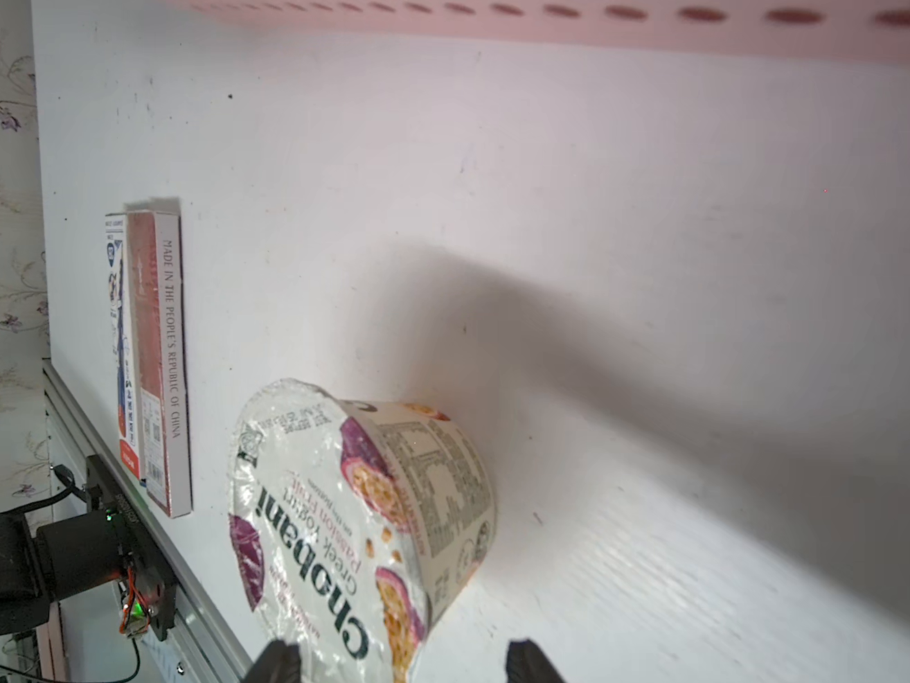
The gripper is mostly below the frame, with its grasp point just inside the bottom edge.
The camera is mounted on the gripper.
The forward offset of the yogurt cup at (362, 494) from the gripper's fingertips along the tool axis is 2.9 centimetres.
I need to move sideways to line up with the yogurt cup at (362, 494), and the move is 0.8 centimetres left.
